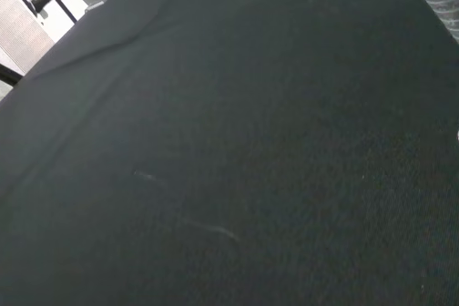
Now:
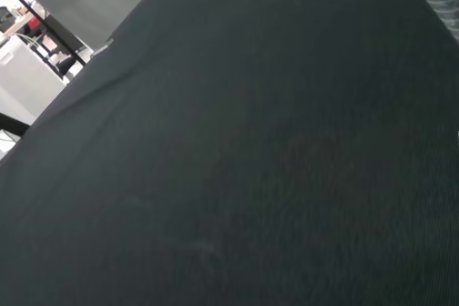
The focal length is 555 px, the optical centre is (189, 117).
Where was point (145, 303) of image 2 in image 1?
[166, 275]
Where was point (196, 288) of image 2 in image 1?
[216, 267]
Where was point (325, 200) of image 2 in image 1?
[338, 205]
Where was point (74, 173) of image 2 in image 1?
[79, 136]
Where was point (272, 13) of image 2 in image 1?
[284, 5]
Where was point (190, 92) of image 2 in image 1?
[200, 73]
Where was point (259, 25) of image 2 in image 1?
[270, 15]
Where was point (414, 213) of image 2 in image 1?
[418, 229]
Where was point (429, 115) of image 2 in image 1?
[434, 141]
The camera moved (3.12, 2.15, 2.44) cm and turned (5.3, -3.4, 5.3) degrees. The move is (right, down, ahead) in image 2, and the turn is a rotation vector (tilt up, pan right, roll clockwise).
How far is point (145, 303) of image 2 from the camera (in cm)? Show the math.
Match in image 1: (166, 275)
Lens distortion: small
Without the rotation = (166, 275) rotated by (-5.3, 3.4, -5.3) degrees = (216, 332)
Parallax in x = 216 − 145 = 71 px
Pixels from centre = 216 − 189 = 27 px
Depth = (focal length × move right − pixels from centre × move ahead) ÷ parallax = (555 × 3.12 − 27 × 2.44) ÷ 71 = (1731.6 − 65.88) ÷ 71 = 1665.72 ÷ 71 = 23.5 cm
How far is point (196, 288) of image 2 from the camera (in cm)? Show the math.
Match in image 1: (216, 267)
Lens distortion: small
Without the rotation = (216, 267) rotated by (-5.3, 3.4, -5.3) degrees = (267, 320)
Parallax in x = 267 − 196 = 71 px
Pixels from centre = 267 − 189 = 78 px
Depth = (focal length × move right − pixels from centre × move ahead) ÷ parallax = (555 × 3.12 − 78 × 2.44) ÷ 71 = (1731.6 − 190.32) ÷ 71 = 1541.28 ÷ 71 = 21.7 cm
